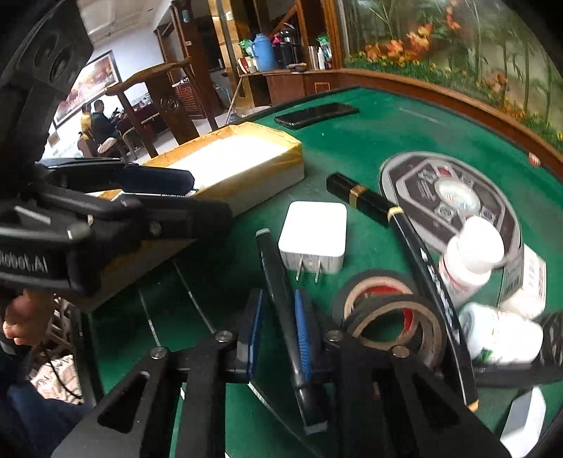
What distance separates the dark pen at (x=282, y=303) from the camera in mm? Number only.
114
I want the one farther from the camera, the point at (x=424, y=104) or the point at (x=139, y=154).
point at (x=139, y=154)
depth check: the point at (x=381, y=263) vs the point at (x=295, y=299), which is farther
point at (x=381, y=263)
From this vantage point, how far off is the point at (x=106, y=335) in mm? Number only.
133
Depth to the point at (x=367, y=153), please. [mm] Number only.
245
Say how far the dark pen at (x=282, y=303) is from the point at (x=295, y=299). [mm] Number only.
9
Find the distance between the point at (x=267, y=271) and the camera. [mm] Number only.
132
